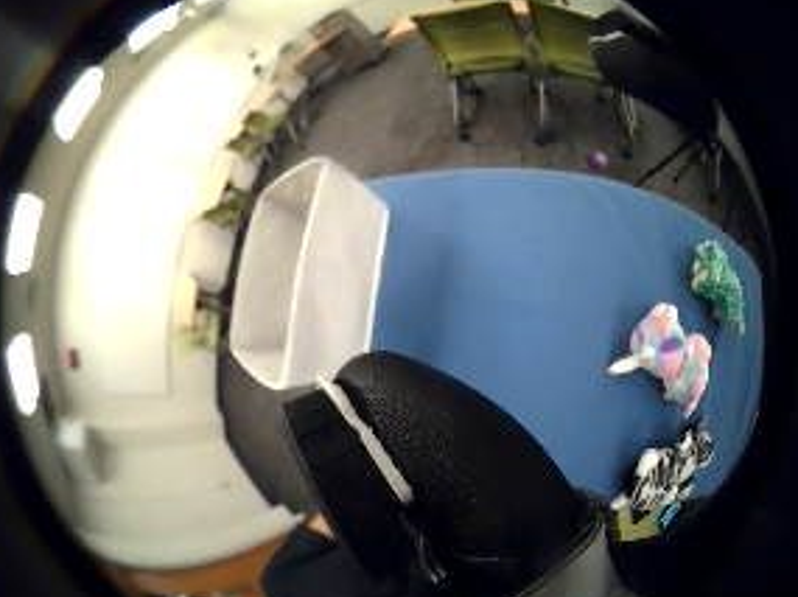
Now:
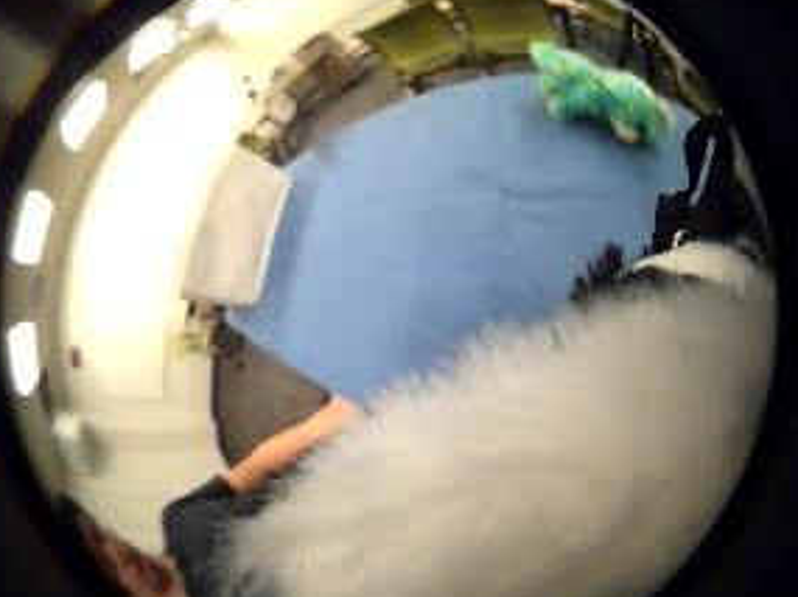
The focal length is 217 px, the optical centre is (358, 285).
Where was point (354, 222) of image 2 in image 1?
[521, 339]
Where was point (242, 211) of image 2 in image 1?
[355, 282]
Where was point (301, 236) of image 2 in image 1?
[445, 330]
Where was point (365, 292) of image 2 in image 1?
[530, 409]
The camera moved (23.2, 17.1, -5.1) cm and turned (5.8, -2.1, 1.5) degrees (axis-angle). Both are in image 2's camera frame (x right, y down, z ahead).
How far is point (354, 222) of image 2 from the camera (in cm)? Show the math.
Same point in image 1: (521, 339)
Lens distortion: too large to triangulate
Depth: about 27.6 cm
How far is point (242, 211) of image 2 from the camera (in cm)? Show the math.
Same point in image 1: (355, 282)
Lens distortion: too large to triangulate
Depth: about 37.5 cm
